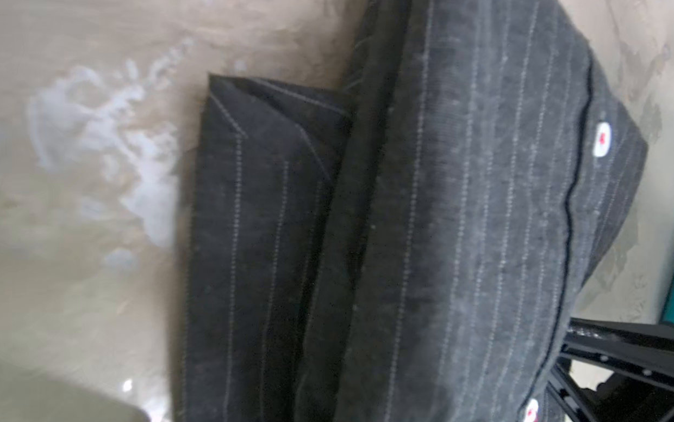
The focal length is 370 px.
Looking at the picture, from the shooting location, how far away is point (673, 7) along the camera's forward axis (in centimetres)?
31.1

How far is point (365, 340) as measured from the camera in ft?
0.27

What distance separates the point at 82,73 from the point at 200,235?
4.0 cm

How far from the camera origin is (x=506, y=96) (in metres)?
0.11

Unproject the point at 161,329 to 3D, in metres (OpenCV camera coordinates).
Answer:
(-0.045, 0.028, 0.088)

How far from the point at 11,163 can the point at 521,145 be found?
130mm

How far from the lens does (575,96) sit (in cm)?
13.9

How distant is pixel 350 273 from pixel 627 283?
1.195ft

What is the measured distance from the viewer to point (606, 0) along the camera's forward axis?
0.23 meters

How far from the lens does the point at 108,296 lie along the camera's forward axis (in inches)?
3.14

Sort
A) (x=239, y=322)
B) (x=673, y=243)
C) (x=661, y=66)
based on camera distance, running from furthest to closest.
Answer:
1. (x=673, y=243)
2. (x=661, y=66)
3. (x=239, y=322)

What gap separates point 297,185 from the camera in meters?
0.10

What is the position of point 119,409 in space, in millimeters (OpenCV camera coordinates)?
(-55, 46, 83)

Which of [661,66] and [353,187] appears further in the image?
[661,66]

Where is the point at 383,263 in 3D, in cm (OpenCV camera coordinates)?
(1.0, 1.1, 8.4)

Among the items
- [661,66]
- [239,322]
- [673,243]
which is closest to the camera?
[239,322]

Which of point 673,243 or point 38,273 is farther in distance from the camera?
point 673,243

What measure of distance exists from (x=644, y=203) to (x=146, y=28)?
407 mm

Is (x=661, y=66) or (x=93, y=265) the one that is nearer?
(x=93, y=265)

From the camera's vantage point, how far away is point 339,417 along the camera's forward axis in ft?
0.27

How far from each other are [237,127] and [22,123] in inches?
1.70

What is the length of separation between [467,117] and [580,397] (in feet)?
0.55

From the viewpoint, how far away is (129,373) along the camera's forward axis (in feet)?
0.28
